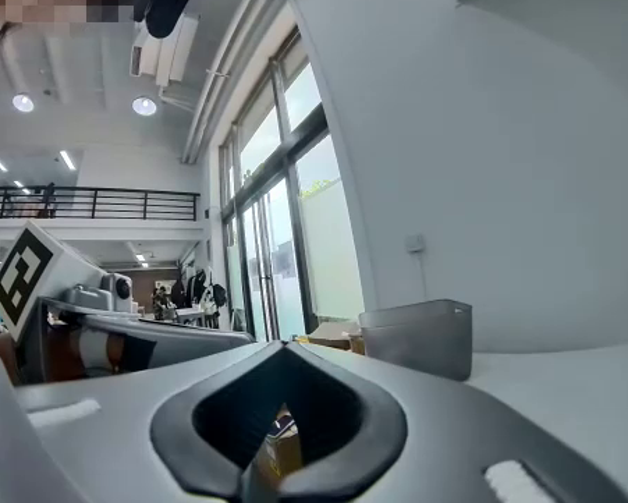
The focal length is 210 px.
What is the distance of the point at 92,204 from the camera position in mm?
3287

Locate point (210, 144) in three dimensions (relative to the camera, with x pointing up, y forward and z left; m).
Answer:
(2.660, 4.436, 2.506)

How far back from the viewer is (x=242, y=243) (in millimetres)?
3579

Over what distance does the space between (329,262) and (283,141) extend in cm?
158.9

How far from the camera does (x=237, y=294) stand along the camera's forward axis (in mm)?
3844

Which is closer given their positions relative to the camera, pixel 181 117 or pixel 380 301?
pixel 380 301

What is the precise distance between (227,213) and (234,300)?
178.5cm

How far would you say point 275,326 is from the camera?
2.80 meters

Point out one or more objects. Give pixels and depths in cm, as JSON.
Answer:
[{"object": "basket", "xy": [415, 337], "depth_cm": 58.5}]

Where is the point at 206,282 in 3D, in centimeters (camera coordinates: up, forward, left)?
(-64.2, 390.0, 215.1)

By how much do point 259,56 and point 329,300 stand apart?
3.88 m

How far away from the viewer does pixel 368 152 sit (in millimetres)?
1229

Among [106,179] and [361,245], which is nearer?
[361,245]

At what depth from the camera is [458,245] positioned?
0.89m

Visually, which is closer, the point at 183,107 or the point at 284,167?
the point at 284,167

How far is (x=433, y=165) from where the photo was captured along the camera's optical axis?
94.5cm

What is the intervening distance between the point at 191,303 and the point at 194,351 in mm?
4358

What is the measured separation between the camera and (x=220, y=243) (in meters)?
4.24
